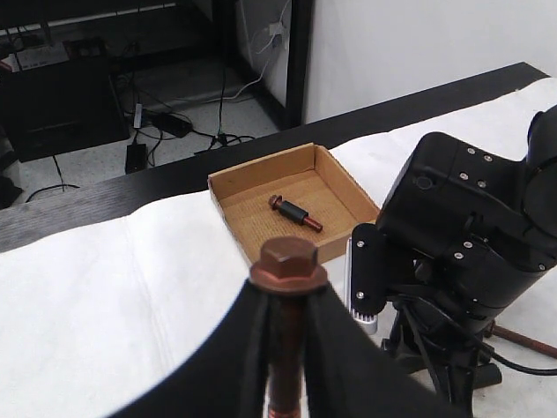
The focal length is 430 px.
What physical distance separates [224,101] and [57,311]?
1.65 metres

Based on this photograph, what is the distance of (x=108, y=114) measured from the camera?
1.71m

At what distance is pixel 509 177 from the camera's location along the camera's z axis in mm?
262

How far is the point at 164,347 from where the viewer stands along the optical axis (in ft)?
1.38

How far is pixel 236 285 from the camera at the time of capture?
470mm

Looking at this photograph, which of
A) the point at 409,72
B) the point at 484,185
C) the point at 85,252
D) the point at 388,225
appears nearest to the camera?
the point at 484,185

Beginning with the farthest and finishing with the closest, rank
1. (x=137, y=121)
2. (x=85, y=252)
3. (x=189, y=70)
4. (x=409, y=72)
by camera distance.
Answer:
(x=189, y=70), (x=137, y=121), (x=409, y=72), (x=85, y=252)

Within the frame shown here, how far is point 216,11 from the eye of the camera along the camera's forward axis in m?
2.20

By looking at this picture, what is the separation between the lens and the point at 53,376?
0.40 metres

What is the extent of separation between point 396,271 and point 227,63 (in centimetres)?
211.3

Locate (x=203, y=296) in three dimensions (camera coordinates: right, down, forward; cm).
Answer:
(-7.9, 9.1, 46.0)

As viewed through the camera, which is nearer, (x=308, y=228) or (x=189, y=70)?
(x=308, y=228)

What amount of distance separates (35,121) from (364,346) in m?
1.80

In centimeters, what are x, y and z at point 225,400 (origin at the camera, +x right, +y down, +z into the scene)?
(-0.8, 2.8, 6.5)

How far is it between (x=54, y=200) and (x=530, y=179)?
524 millimetres

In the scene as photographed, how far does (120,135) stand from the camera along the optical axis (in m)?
1.79

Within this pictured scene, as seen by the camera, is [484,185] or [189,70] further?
[189,70]

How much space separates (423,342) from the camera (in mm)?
325

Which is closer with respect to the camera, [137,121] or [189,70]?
[137,121]

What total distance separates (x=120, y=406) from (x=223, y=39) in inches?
82.84

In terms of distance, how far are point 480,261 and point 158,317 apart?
1.010ft

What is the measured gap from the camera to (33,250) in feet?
1.63

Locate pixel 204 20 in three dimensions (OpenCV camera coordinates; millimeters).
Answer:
(-431, -1092, 2490)
